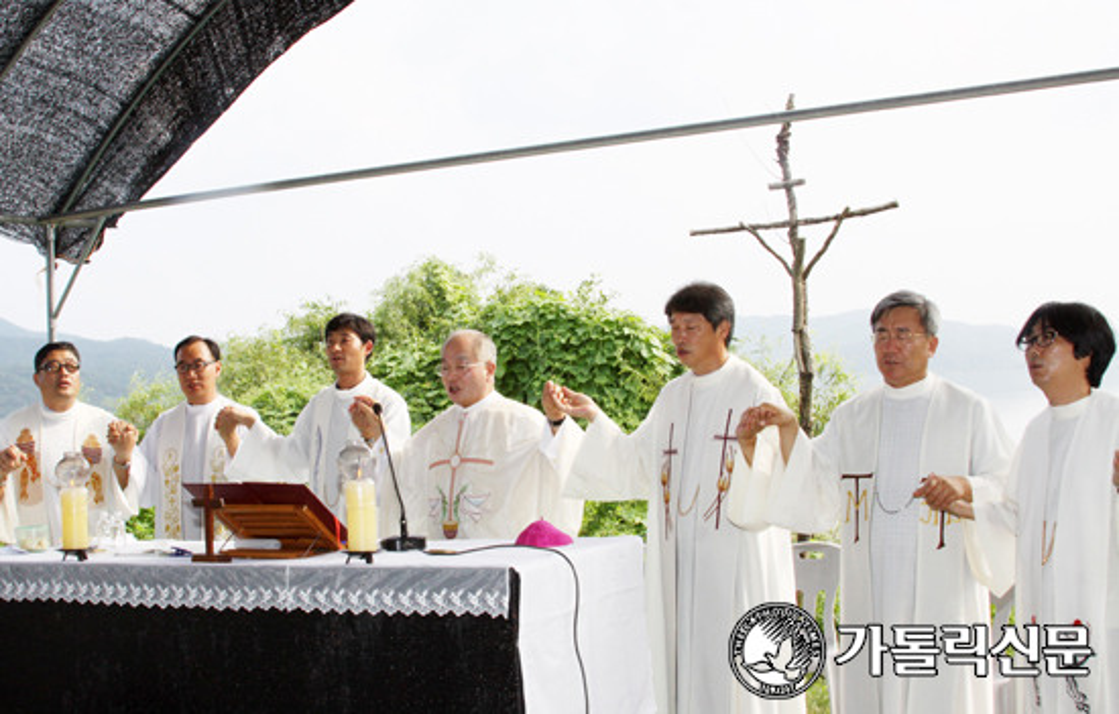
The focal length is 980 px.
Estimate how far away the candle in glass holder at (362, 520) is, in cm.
302.5
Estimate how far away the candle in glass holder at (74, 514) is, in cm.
350.6
